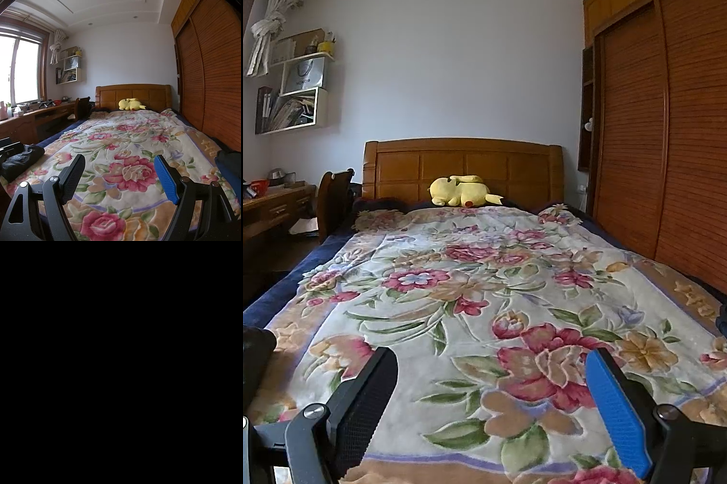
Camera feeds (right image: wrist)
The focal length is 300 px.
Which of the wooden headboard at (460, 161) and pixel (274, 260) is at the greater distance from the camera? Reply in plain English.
Between pixel (274, 260) and the wooden headboard at (460, 161), the one that lies farther from the camera is the wooden headboard at (460, 161).
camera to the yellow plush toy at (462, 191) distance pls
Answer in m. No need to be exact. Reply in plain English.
In camera coordinates, the yellow plush toy at (462, 191) has a depth of 1.8 metres.
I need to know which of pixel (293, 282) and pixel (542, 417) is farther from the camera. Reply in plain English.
Seen from the camera, of pixel (293, 282) and pixel (542, 417) the further one is pixel (293, 282).
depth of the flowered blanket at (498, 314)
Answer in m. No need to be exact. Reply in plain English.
Seen from the camera, the flowered blanket at (498, 314) lies at a depth of 0.7 metres.
